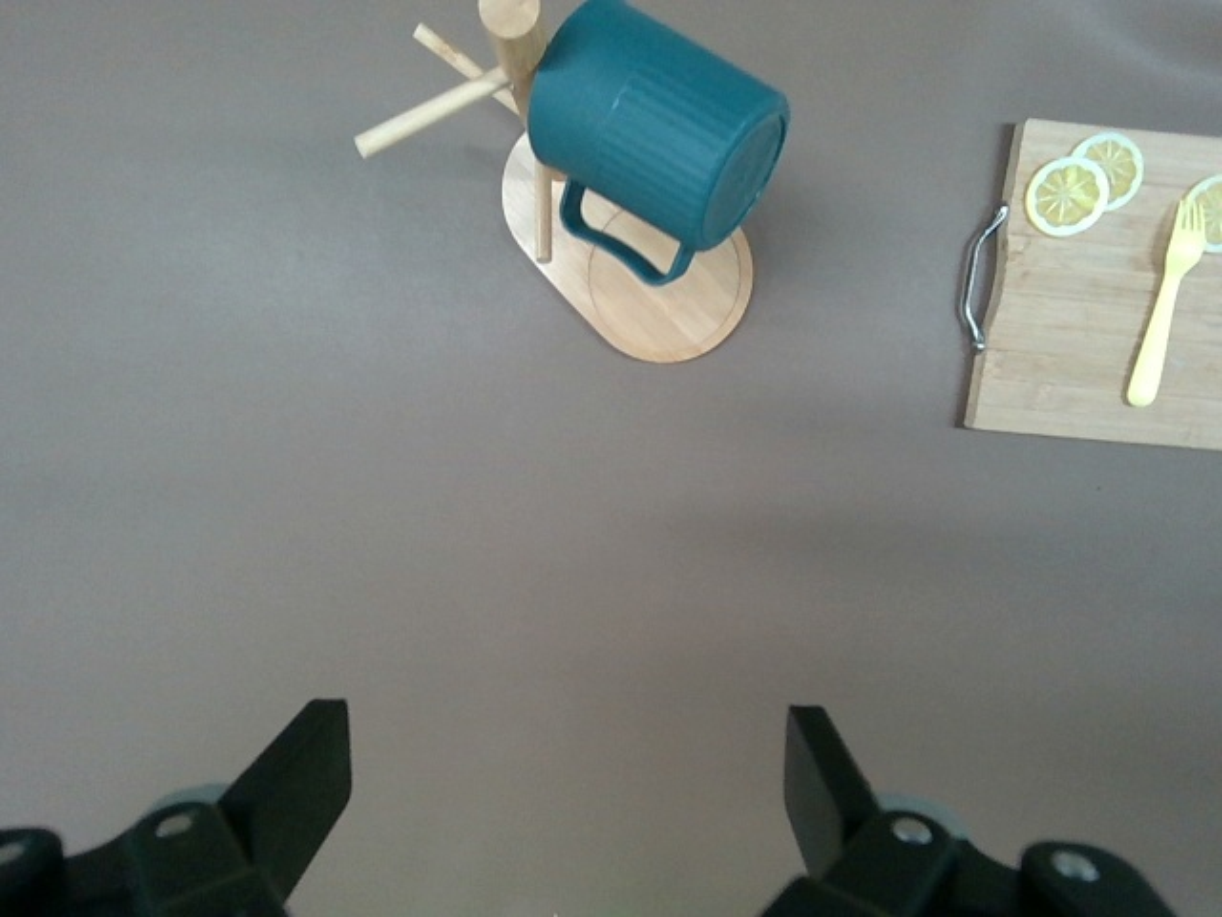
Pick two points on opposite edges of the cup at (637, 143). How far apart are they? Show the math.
Actual size: about 11.7 cm
Edges: (533, 82), (751, 209)
Apparent size = sqrt((751 - 533)^2 + (209 - 82)^2) = 252 px
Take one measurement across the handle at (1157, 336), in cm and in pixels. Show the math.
Actual size: about 10.2 cm
Edges: (1138, 405), (1175, 276)
Apparent size = sqrt((1175 - 1138)^2 + (405 - 276)^2) = 134 px
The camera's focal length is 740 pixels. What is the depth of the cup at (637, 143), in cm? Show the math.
Distance from the camera = focal length * actual size / apparent size = 740 * 11.7 / 252 = 34.4 cm
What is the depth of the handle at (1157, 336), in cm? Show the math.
Distance from the camera = focal length * actual size / apparent size = 740 * 10.2 / 134 = 56.3 cm
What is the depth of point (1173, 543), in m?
0.637
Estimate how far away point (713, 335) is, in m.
0.593
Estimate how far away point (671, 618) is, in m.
0.641
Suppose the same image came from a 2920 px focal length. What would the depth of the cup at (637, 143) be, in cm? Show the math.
Distance from the camera = focal length * actual size / apparent size = 2920 * 11.7 / 252 = 135.6 cm
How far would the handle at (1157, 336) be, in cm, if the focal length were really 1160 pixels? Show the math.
Distance from the camera = focal length * actual size / apparent size = 1160 * 10.2 / 134 = 88.3 cm
